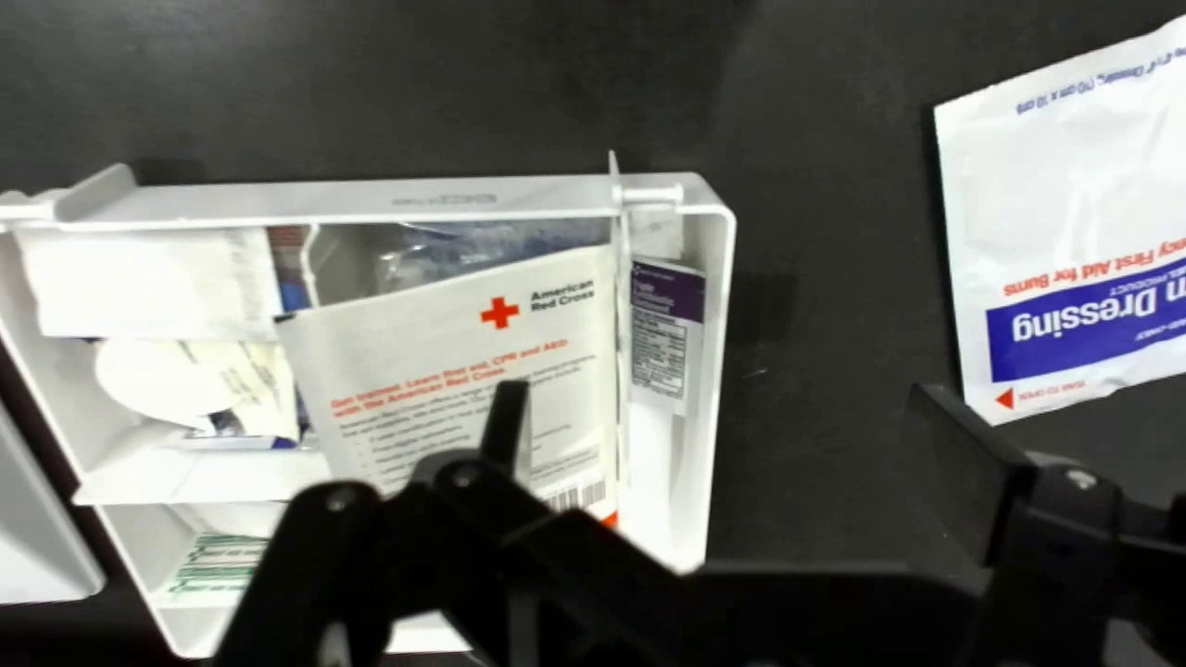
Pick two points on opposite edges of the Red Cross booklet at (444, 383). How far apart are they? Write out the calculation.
Real size ≈ 10.2 cm
Edge pixels: (297, 386), (615, 381)
Size in the image = √((615 − 297)² + (386 − 381)²) = 318 px
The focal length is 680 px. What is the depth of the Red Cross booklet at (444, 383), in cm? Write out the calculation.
Depth = focal length × real size / size in the image = 680 × 10.2 / 318 = 21.8 cm
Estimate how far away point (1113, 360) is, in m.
0.268
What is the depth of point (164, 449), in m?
0.251
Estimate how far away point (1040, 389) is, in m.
0.274
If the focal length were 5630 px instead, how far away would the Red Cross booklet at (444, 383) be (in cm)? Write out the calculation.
Depth = focal length × real size / size in the image = 5630 × 10.2 / 318 = 180.6 cm
